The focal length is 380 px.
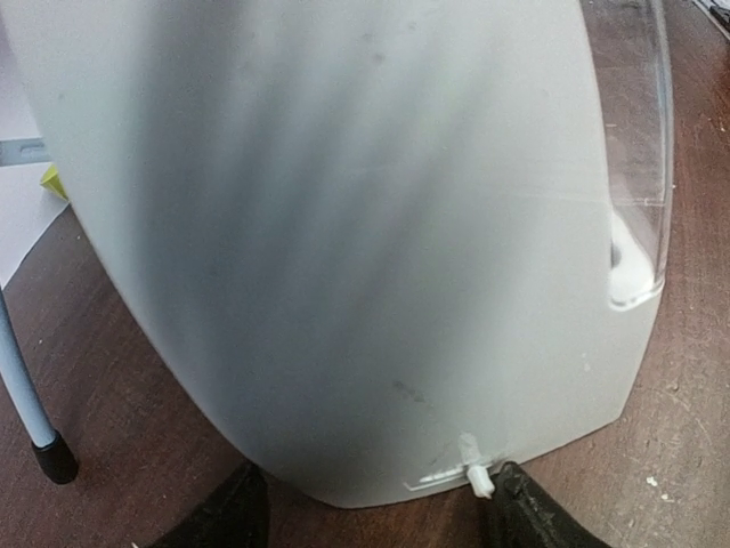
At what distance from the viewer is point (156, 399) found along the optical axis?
157mm

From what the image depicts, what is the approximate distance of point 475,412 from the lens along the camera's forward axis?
0.074 metres

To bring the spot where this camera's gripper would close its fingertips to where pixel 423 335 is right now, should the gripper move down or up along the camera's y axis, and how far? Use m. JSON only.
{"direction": "up", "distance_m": 0.045}

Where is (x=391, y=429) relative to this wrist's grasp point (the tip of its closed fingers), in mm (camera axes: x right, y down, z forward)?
(2, -24, -18)

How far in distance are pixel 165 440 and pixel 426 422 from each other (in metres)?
0.127

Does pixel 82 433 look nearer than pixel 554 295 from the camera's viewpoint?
No

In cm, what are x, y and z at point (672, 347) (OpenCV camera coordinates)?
(10.6, 2.2, 10.8)

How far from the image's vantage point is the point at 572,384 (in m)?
0.075

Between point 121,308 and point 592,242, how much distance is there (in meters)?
0.247

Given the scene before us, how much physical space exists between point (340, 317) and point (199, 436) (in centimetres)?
12.1

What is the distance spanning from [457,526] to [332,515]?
0.040 metres

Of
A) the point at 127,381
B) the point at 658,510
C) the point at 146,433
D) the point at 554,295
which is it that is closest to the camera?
the point at 554,295

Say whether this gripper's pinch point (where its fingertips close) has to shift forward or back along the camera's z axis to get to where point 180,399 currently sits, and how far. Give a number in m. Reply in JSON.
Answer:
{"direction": "forward", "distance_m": 0.060}

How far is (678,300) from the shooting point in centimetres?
11.6

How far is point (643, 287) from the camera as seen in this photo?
0.060 meters

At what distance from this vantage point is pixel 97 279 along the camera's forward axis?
23.7cm

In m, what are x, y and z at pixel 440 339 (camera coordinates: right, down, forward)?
(0.010, 0.009, 0.060)

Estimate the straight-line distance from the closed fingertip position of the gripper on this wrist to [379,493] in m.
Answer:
0.007

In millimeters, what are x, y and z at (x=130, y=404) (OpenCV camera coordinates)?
(-121, 59, 158)

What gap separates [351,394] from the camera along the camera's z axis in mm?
66

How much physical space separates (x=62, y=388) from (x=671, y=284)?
0.325 metres

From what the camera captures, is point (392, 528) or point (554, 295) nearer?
point (554, 295)

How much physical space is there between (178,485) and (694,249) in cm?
23.6

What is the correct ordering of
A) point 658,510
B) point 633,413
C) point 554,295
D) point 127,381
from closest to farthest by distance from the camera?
1. point 554,295
2. point 658,510
3. point 633,413
4. point 127,381

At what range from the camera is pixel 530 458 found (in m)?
0.097

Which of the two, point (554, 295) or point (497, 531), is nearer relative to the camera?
point (554, 295)

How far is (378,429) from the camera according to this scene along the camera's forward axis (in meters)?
0.074
